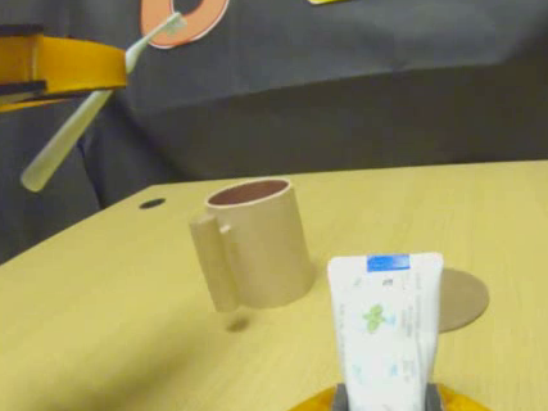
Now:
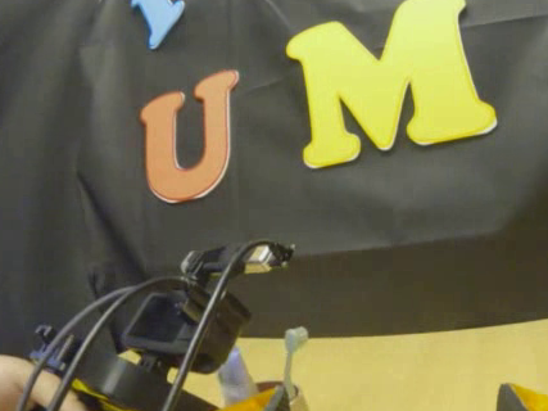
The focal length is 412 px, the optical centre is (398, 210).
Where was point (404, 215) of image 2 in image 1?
[406, 49]
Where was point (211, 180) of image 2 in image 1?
[209, 22]
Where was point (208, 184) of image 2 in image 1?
[206, 25]
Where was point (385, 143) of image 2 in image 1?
out of view
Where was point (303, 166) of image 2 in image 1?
[305, 2]
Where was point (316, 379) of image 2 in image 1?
[311, 205]
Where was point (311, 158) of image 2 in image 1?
out of view
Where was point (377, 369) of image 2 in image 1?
[374, 194]
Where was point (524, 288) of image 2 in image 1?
[520, 127]
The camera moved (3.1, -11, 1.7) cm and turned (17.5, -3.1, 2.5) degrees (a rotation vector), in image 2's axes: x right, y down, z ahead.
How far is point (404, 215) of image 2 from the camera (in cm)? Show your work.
Same point in image 1: (406, 49)
Lens distortion: too large to triangulate
Depth: about 68.9 cm
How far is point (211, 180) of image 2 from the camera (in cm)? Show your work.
Same point in image 1: (209, 22)
Lens distortion: too large to triangulate
Depth: about 81.0 cm
